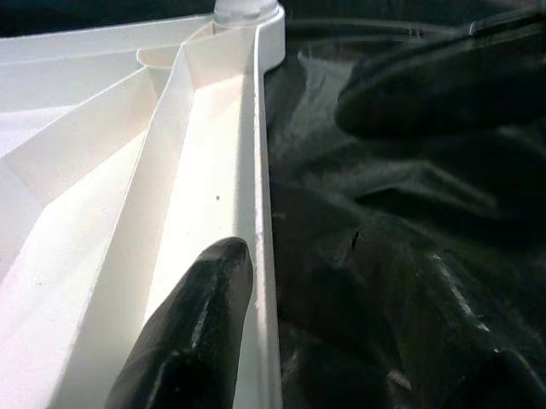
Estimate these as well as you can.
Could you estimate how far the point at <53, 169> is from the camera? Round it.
7 inches

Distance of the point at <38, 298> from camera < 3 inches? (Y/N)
N

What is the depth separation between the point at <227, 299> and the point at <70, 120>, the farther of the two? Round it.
5 inches

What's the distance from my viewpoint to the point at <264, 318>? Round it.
3 inches

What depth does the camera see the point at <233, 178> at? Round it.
7 inches

